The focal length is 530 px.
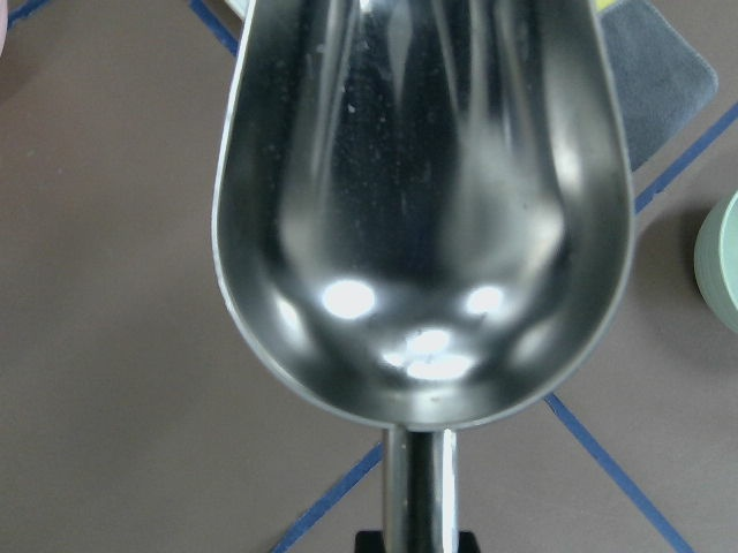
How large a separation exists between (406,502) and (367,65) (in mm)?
129

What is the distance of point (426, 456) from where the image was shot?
117 millimetres

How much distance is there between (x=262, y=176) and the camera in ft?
0.545

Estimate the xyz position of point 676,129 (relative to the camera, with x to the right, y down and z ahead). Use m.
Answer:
(0.239, -0.114, 0.417)

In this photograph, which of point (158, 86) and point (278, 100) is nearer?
point (278, 100)

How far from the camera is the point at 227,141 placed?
0.159 metres

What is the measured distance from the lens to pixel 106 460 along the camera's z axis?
34.0 centimetres

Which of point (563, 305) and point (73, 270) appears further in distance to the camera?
point (73, 270)

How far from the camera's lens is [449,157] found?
0.175m

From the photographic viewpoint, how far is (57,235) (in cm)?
35.2

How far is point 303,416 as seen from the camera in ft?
1.179

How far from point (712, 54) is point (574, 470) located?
351 millimetres

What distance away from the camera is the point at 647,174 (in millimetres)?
414

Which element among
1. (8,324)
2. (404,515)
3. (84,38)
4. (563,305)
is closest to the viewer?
(404,515)

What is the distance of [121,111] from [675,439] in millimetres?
461

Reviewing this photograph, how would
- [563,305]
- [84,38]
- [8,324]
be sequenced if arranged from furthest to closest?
[84,38], [8,324], [563,305]

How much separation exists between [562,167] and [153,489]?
0.316m

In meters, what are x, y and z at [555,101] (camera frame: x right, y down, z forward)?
(0.057, -0.053, 0.164)

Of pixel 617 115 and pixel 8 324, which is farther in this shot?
pixel 8 324

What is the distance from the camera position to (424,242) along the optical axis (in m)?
0.175

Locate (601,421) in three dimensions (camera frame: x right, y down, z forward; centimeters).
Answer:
(16.7, 10.6, 38.7)

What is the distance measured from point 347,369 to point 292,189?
6.1 cm

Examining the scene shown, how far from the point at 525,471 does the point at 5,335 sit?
35.9cm
